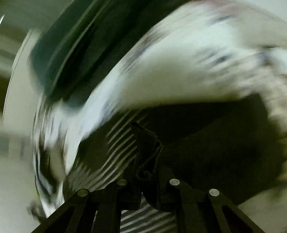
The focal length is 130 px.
(1) From the camera, how far is pixel x=105, y=201? (Unit: centimeters) Tell me briefly.
Solution: In this image, the depth of pixel x=105, y=201 is roughly 5.5 centimetres.
(2) From this vantage point, how far off is pixel x=110, y=195? (Unit: centimeters) Tell me briefly.
Solution: Seen from the camera, pixel x=110, y=195 lies at a depth of 6.0 centimetres.
(3) What distance separates pixel x=183, y=213 from the camera? (Unit: centimeters) Tell me briefly.
Solution: Relative to the camera, pixel x=183, y=213 sits at a depth of 4.5 centimetres.
(4) Give the 3D distance separating pixel x=202, y=197 and pixel x=110, y=195. (Unit: centimeters) Tell me briefly.
Solution: Pixel x=110, y=195 lies at a distance from pixel x=202, y=197 of about 5.3 centimetres.
(5) depth of pixel x=181, y=205
(Unit: centimeters) Tell me briefly.
Solution: The range from the camera to pixel x=181, y=205 is 5.1 centimetres.
(6) What is the distance between the camera and pixel x=110, y=216? (Unit: centimeters) Tell me briefly.
Solution: Seen from the camera, pixel x=110, y=216 lies at a depth of 4.5 centimetres.
